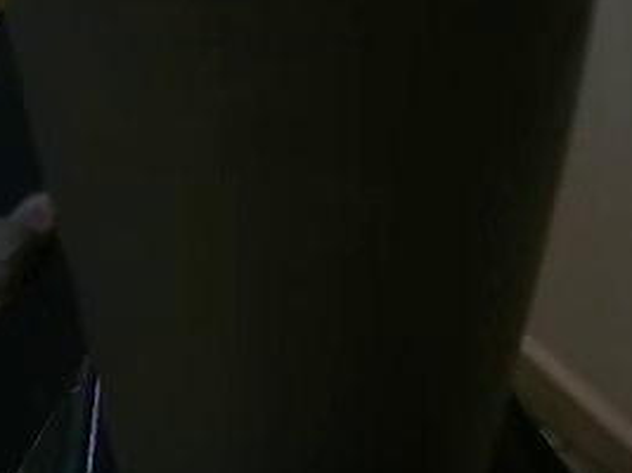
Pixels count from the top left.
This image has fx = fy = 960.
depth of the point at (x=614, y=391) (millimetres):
935
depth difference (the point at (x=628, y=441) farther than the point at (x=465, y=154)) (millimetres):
878
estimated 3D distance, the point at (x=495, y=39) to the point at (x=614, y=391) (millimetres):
930
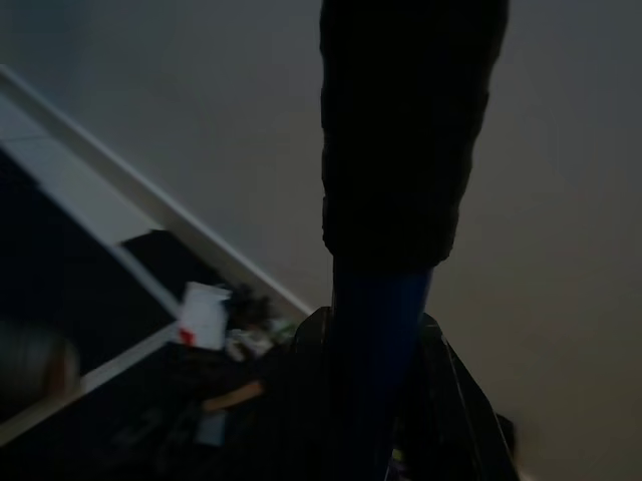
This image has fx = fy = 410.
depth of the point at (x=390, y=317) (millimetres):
66
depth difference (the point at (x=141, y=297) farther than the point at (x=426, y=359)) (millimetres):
845
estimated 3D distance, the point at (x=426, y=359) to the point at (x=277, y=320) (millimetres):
917
